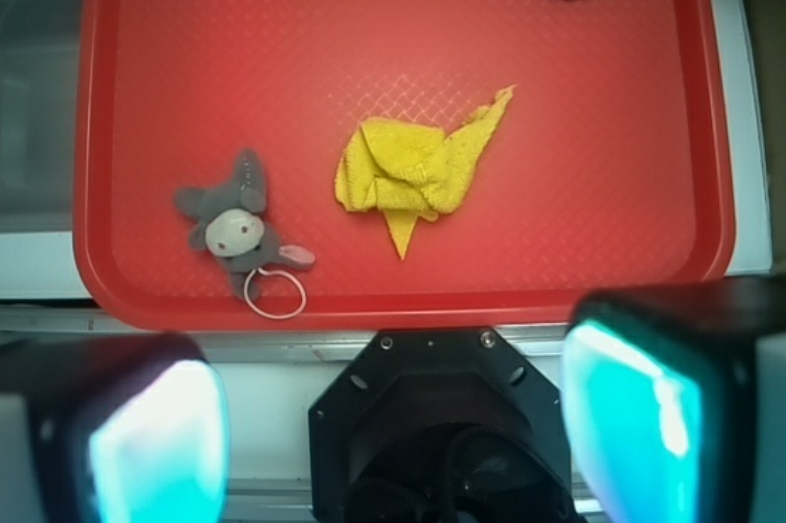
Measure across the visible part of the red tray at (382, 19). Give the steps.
Physical size ≈ 42.3 cm
Opposite edges: (78, 102), (719, 86)
Apparent size = √((719 − 78)² + (102 − 86)²) = 641 px
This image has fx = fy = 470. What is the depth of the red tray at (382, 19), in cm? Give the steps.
Depth = focal length × physical size / apparent size = 470 × 42.3 / 641 = 31.0 cm
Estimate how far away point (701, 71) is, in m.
0.304
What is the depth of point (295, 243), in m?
0.300
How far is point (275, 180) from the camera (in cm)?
30.4
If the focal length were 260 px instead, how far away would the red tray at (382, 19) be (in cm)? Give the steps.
Depth = focal length × physical size / apparent size = 260 × 42.3 / 641 = 17.2 cm
